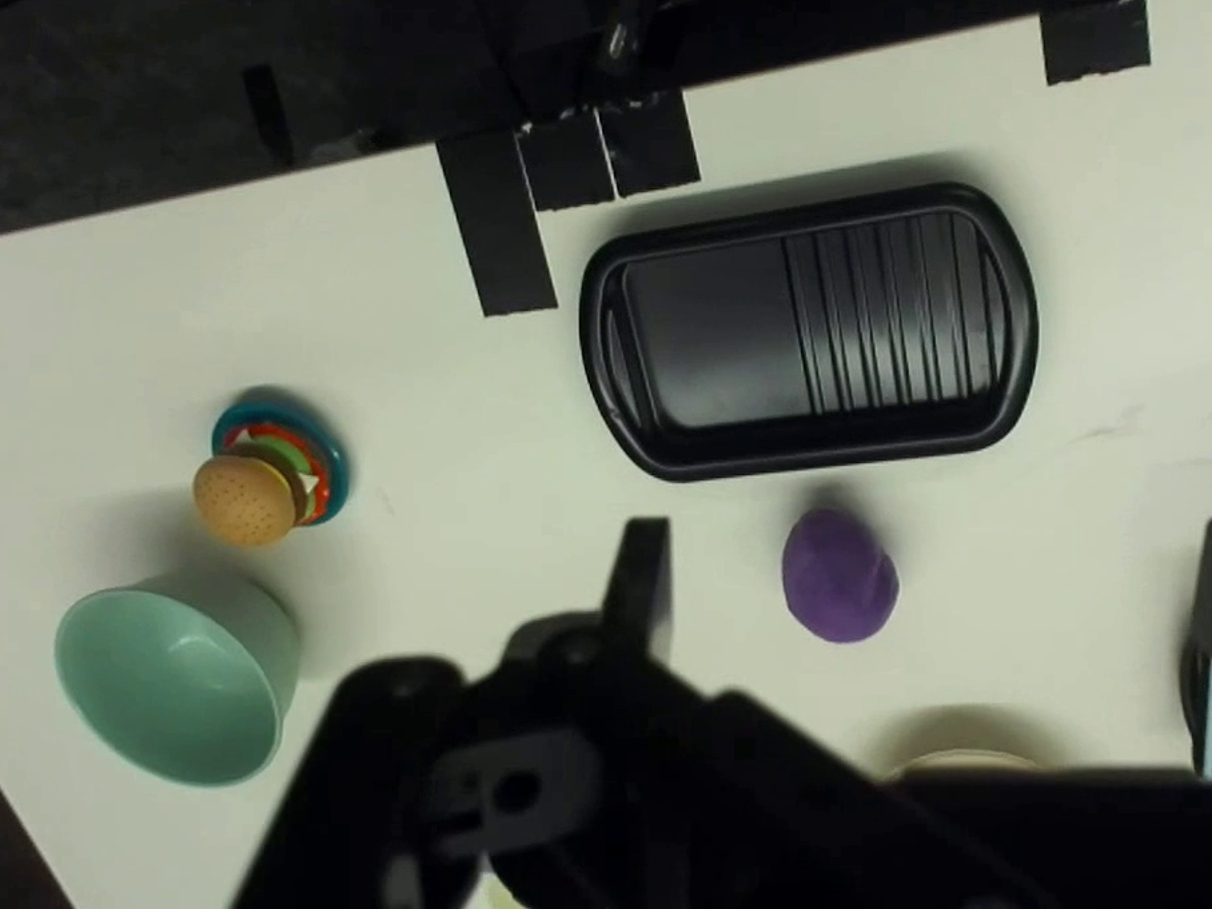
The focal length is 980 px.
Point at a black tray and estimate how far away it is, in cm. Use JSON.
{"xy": [808, 337], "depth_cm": 57.7}
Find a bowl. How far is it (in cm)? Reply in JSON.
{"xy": [179, 646], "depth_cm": 74.1}
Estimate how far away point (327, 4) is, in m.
1.38
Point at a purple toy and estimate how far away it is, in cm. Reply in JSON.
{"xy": [837, 566], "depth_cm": 58.2}
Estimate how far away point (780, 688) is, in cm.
69.3
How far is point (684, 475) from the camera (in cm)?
60.5
